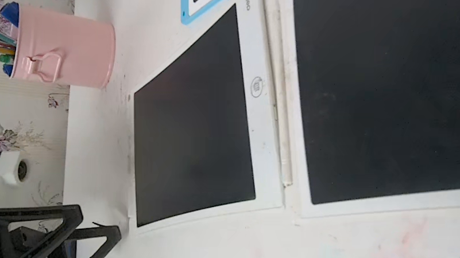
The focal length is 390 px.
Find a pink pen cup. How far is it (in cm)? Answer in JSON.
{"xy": [65, 43], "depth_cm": 49.0}
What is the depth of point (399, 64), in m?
0.18
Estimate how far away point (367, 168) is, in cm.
19.1
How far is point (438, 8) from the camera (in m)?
0.17
